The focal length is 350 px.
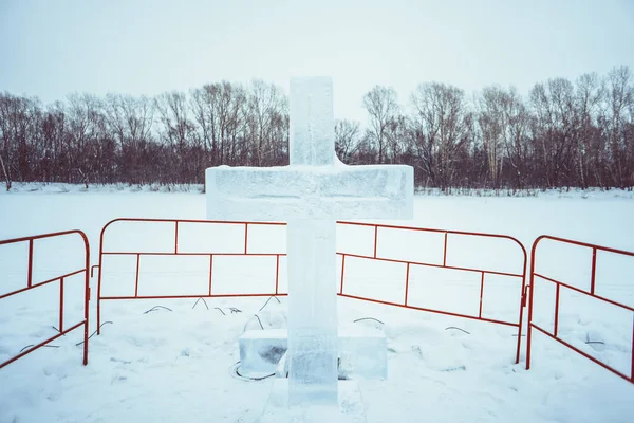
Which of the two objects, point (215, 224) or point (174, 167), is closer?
point (215, 224)

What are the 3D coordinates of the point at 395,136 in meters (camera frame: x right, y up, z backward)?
(7.67, 7.25, -34.34)

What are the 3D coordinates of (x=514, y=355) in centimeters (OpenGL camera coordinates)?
(208, -152, -373)

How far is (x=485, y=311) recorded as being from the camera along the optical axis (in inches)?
196

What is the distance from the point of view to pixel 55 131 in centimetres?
3716

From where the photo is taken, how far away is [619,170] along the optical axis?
2647cm

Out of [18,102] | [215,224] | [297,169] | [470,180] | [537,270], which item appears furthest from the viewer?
[18,102]

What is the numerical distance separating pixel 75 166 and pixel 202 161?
1416 centimetres

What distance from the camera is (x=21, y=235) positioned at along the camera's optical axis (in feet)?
34.3

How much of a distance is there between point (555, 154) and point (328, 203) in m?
33.7

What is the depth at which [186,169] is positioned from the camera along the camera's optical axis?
1328 inches

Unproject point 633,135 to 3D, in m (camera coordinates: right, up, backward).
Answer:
(24.62, 5.88, -27.44)

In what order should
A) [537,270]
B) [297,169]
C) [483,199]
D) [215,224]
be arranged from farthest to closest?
1. [483,199]
2. [215,224]
3. [537,270]
4. [297,169]

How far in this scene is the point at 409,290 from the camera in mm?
6047

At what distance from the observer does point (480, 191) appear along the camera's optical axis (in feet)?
92.3

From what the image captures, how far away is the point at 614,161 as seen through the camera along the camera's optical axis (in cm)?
2752

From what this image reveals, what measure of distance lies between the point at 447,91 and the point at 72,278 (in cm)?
3257

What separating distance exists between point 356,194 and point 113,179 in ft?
129

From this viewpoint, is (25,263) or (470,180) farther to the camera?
(470,180)

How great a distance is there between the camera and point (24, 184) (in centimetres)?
3278

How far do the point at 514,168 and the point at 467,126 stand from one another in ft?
17.8

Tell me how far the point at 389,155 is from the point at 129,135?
27.5 metres
